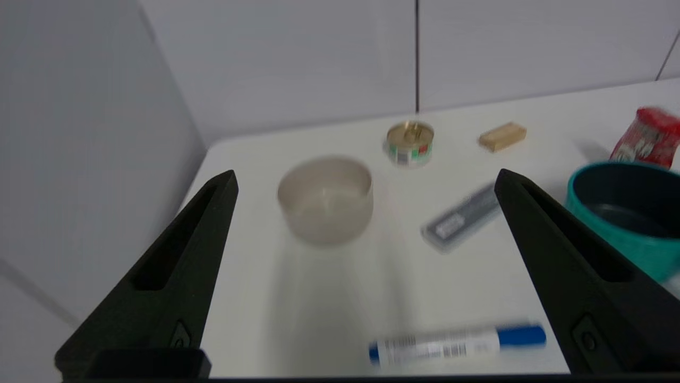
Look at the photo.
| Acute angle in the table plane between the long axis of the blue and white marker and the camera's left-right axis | 2° |
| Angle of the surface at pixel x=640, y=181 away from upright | 2° |
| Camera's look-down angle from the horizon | 40° |
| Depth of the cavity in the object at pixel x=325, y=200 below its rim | 5.3 cm |
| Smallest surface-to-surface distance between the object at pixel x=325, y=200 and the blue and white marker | 11.5 cm |
